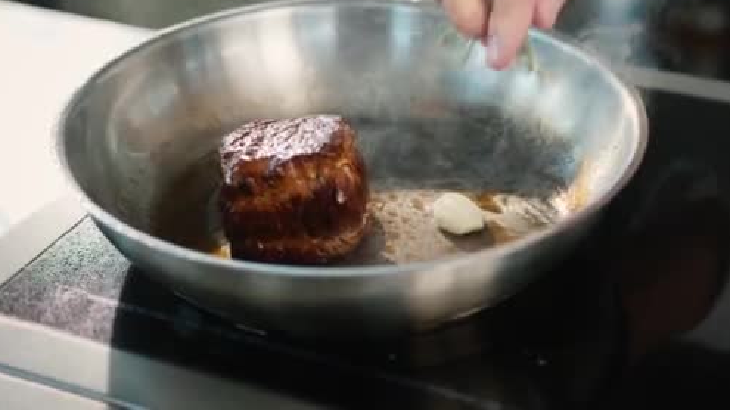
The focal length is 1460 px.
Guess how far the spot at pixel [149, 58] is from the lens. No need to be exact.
72 centimetres from the camera.
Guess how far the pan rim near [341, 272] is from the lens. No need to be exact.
55 centimetres from the camera.
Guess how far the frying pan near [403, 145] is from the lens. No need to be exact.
75 centimetres from the camera.
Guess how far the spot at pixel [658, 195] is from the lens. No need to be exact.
70 centimetres from the camera.
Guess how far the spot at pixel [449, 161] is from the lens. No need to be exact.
74 centimetres from the camera.
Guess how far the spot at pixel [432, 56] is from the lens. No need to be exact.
76 centimetres from the camera.
